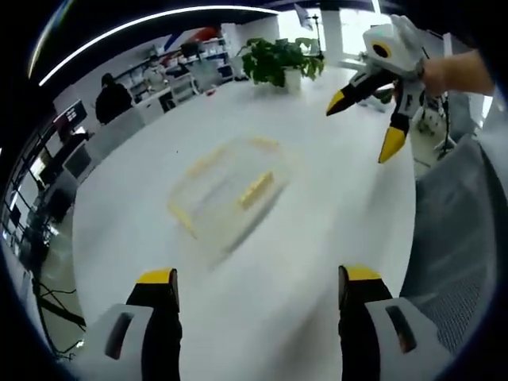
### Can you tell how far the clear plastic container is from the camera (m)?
0.294 m

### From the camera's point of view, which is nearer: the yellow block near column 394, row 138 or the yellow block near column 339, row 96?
the yellow block near column 394, row 138

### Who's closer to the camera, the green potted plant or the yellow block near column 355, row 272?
the yellow block

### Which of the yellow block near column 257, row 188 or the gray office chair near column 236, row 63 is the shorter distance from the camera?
the yellow block

